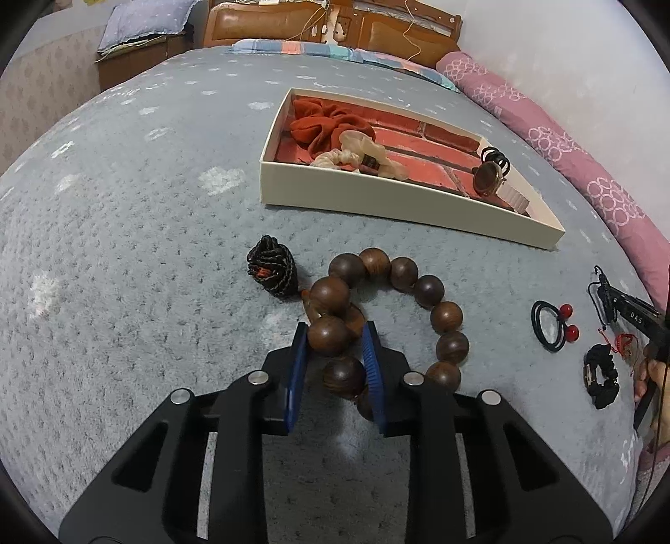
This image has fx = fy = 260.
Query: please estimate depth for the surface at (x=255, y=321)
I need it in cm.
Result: About 12.6 cm
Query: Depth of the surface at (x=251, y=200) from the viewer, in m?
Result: About 0.183 m
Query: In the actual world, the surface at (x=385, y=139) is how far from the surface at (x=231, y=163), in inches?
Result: About 7.8 in
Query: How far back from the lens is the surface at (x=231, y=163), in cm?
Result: About 21.0 cm
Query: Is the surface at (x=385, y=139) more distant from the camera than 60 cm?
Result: No
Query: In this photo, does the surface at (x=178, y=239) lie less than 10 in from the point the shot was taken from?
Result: Yes
